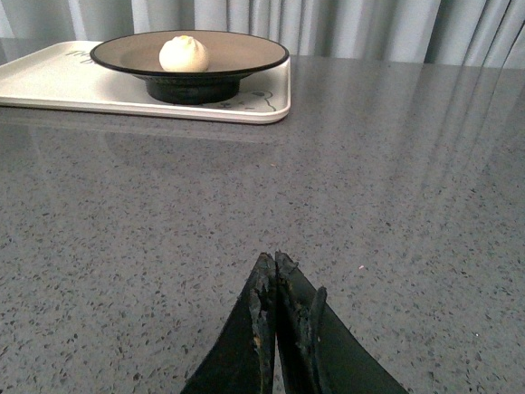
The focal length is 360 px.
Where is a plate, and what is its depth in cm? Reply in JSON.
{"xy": [238, 54], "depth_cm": 47.2}
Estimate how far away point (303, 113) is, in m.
0.41
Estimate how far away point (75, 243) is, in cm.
21.6
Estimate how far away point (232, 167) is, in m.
0.30
